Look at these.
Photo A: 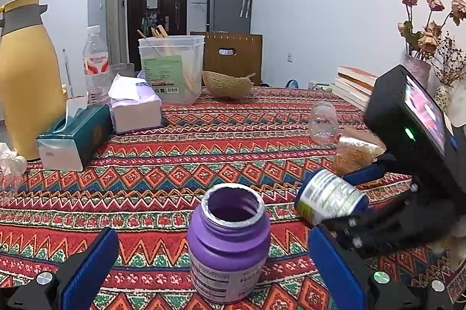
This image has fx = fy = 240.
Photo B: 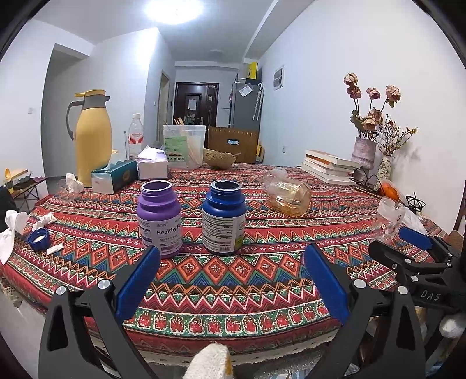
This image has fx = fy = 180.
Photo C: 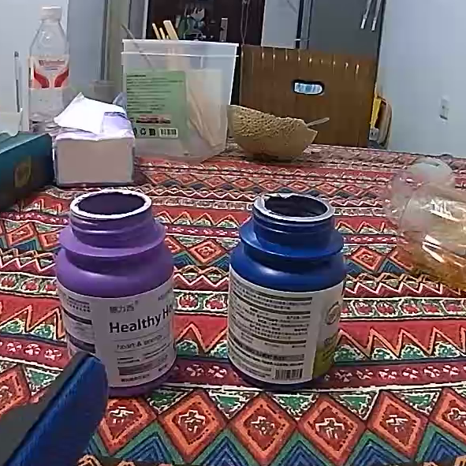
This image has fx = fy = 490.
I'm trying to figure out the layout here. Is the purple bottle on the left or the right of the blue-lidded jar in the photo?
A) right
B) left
B
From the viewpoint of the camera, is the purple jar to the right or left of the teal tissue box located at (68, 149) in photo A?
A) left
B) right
B
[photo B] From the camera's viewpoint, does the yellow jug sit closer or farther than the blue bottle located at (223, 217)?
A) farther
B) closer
A
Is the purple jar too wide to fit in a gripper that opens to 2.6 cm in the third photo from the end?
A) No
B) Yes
B
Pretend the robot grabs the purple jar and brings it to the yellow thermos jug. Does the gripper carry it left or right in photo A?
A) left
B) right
A
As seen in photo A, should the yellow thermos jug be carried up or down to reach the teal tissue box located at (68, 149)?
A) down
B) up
A
